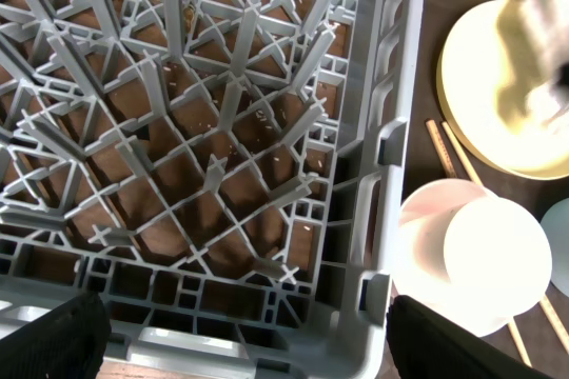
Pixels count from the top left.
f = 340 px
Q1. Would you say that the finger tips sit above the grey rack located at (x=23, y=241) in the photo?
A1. No.

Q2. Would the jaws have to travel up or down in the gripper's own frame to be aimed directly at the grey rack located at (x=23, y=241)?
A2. Move the gripper down.

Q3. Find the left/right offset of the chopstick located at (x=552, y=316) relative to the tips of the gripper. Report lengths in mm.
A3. Estimate: 282 millimeters right.

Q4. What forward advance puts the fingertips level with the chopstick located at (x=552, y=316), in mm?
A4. Approximately 160 millimeters.

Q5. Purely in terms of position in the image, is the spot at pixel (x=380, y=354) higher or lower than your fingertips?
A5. In the image, the spot at pixel (x=380, y=354) appears lower than the fingertips.

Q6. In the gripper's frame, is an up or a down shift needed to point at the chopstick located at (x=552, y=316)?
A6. It's down in the gripper's frame.

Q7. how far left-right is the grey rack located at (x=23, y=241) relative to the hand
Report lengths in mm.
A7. My estimate is 161 millimeters left.

